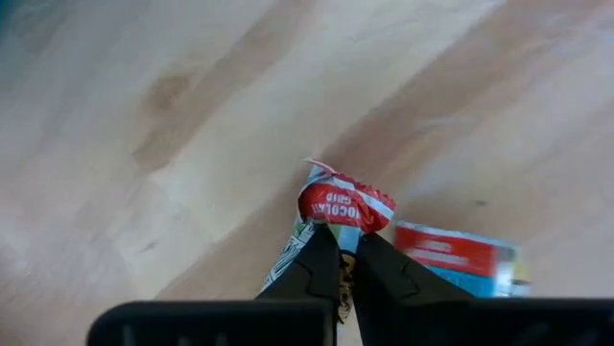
### Which is farther away in this picture, the spot at pixel column 92, row 312 or the spot at pixel column 34, row 134?
Options: the spot at pixel column 34, row 134 | the spot at pixel column 92, row 312
the spot at pixel column 92, row 312

### Measure how much further back the spot at pixel column 100, row 86 is relative to the red-ended granola bar seen at column 344, row 204.
Options: 2.3 cm | 0.8 cm | 4.1 cm | 1.3 cm
2.3 cm

### Give me the direct distance from the spot at pixel column 70, row 317 to the red-ended granola bar seen at column 344, row 204.
Options: 15.1 cm | 9.2 cm
15.1 cm

### The spot at pixel column 92, row 312 and the spot at pixel column 23, row 134: distance?
Options: 43.3 cm | 8.6 cm | 14.8 cm | 25.3 cm
8.6 cm

### In three-dimensional space, how far apart are the spot at pixel column 509, row 24 and the spot at pixel column 413, row 282?
Options: 5.4 cm | 9.1 cm | 15.4 cm
9.1 cm

### Depth estimate for the spot at pixel column 23, row 134, please.
Options: 35.5 cm | 17.9 cm | 25.2 cm | 12.7 cm
12.7 cm

### distance camera the spot at pixel column 413, row 282
Options: 13.6 cm | 6.4 cm | 29.2 cm
6.4 cm

